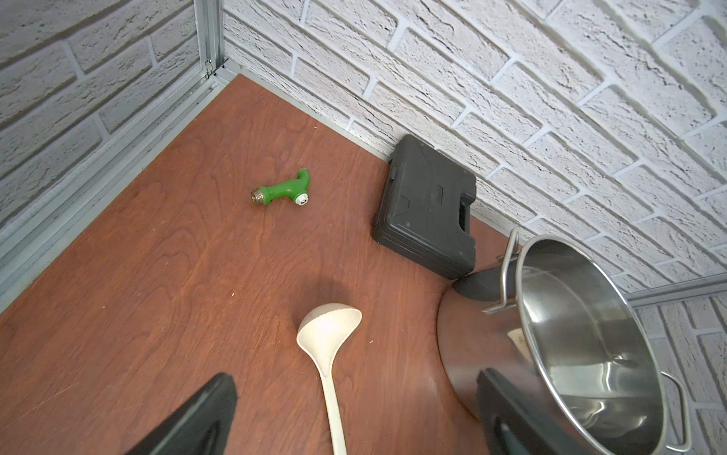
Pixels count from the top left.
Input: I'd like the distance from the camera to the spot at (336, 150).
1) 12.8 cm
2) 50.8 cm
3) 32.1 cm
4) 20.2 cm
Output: 2
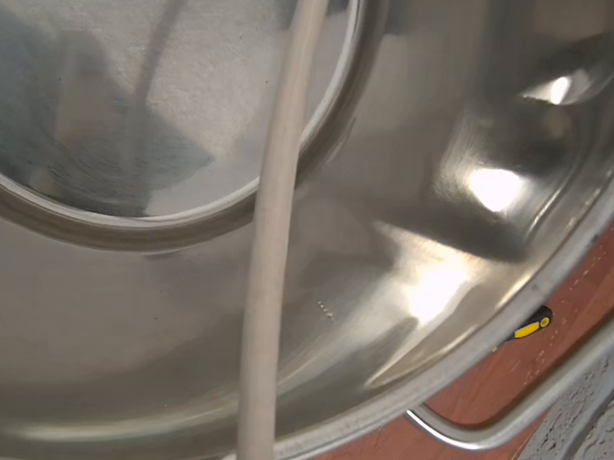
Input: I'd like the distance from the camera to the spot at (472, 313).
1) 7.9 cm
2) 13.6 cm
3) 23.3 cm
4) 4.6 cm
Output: 2
